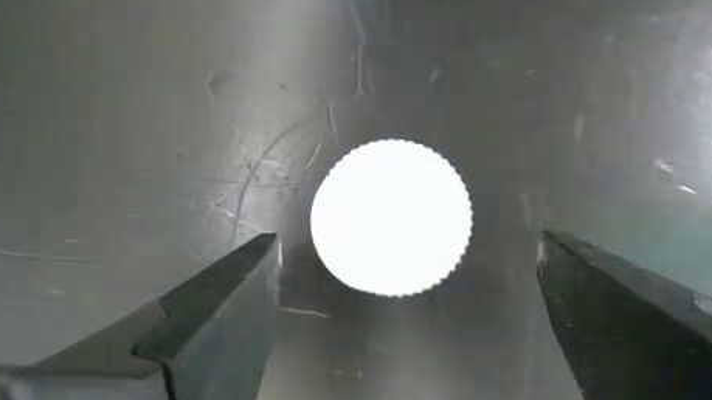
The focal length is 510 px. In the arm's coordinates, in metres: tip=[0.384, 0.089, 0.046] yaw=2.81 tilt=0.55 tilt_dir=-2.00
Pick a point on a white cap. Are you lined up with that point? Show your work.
White cap: pixel (391, 214)
Where the gripper would land: (421, 259)
Gap right in the image ≈ -0.007 m
Gap up in the image ≈ 0.009 m
Image right, in the arm's axes = (cos(yaw), sin(yaw)) = (cos(2.81), sin(2.81)) = (-0.946, 0.326)
Image up, in the arm's axes = (-sin(yaw), cos(yaw)) = (-0.326, -0.946)
Move = gap right · image right + gap up · image up = -0.007 · (-0.946, 0.326) + 0.009 · (-0.326, -0.946) = (0.004, -0.011) m
New position = tip + move = (0.384, 0.089) + (0.004, -0.011) = (0.388, 0.078) m
Length of the move = √(0.004² + (-0.011)²) = 0.012 m
Lined up (within 0.02 m)? 0.012 < 0.02, so yes
